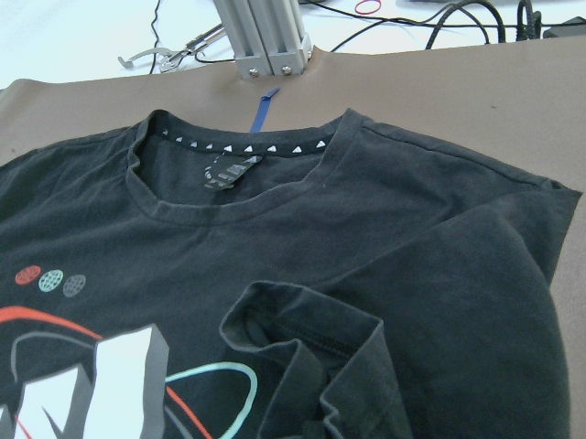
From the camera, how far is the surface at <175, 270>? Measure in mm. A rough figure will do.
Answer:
Relative to the camera, the surface at <175, 270> sits at a depth of 281 millimetres.
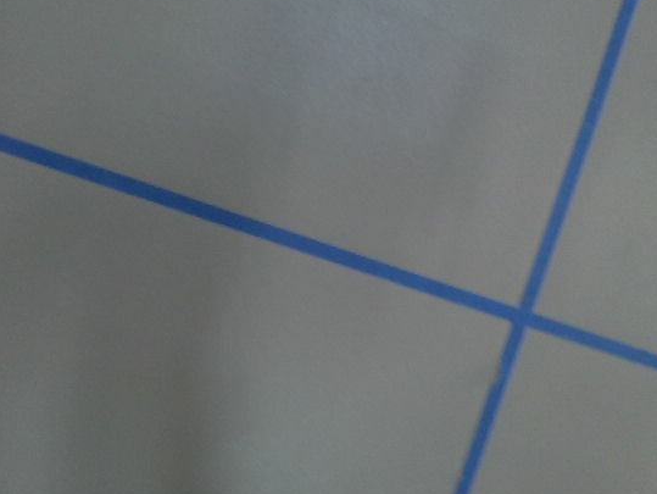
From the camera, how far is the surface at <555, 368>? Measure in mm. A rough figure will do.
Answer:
Relative to the camera, the surface at <555, 368> sits at a depth of 362 millimetres.
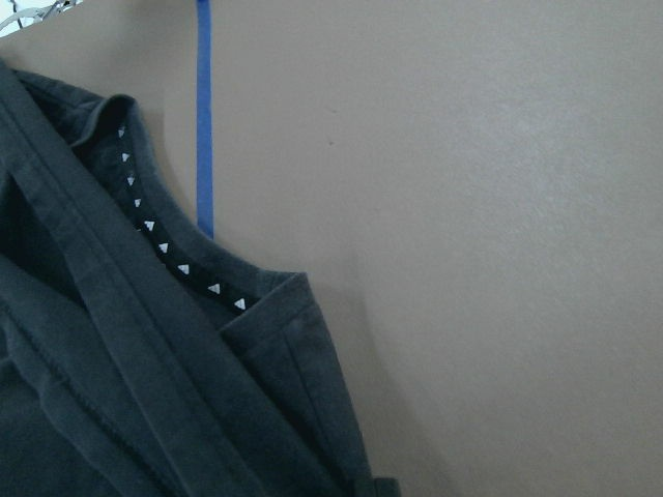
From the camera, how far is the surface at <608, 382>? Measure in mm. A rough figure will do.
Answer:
Relative to the camera, the surface at <608, 382> sits at a depth of 169 millimetres.
